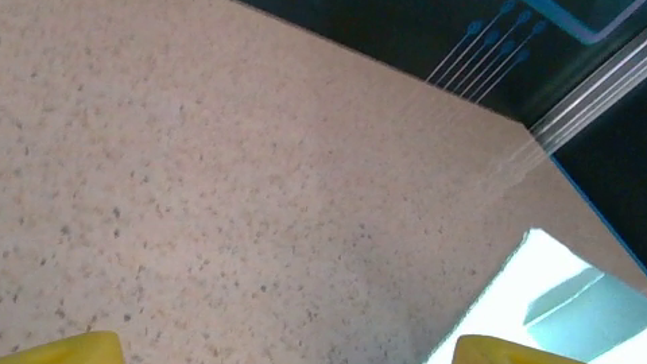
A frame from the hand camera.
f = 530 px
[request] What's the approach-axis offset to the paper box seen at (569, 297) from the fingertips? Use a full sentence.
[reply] Projected onto the approach axis, the distance from the fingertips to the paper box seen at (569, 297) comes to 0.110m.
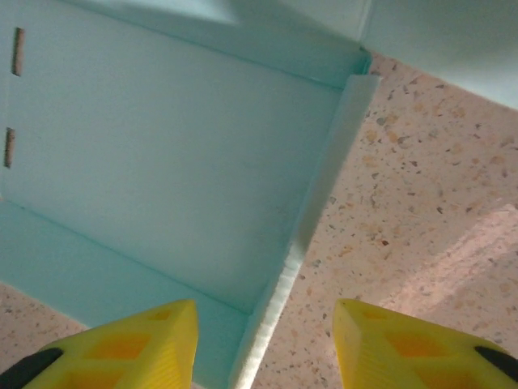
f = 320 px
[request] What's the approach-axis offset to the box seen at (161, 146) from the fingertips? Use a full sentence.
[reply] Projected onto the approach axis, the distance from the fingertips to the box seen at (161, 146) comes to 0.061m.
